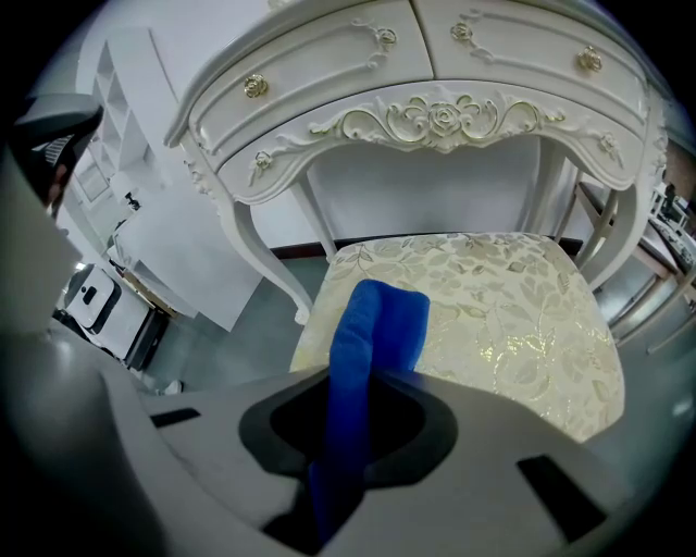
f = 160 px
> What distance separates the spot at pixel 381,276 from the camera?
Its depth is about 17.1 cm.
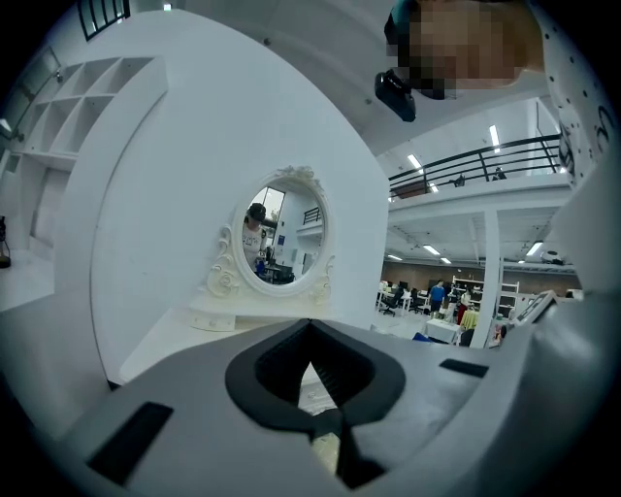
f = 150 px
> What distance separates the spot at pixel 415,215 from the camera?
Its depth is about 265.7 cm.
